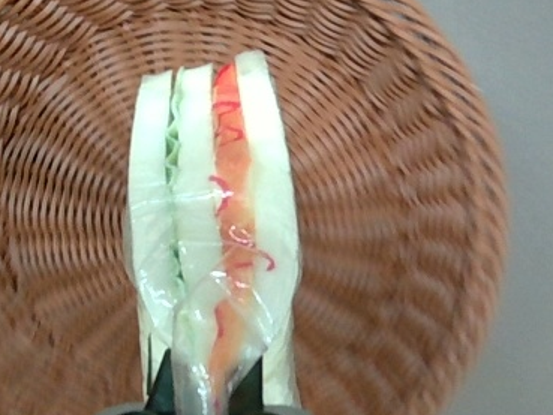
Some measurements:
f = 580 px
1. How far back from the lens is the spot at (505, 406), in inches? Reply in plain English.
Somewhere near 13.7 inches.
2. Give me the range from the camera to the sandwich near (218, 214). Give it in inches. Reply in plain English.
Depth: 5.8 inches.
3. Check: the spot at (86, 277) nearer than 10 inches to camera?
No
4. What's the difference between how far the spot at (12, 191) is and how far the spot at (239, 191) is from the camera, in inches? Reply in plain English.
Approximately 6.2 inches.
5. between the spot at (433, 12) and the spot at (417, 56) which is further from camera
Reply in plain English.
The spot at (433, 12) is more distant.
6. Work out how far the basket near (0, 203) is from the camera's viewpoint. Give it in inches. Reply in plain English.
Its depth is about 12.1 inches.
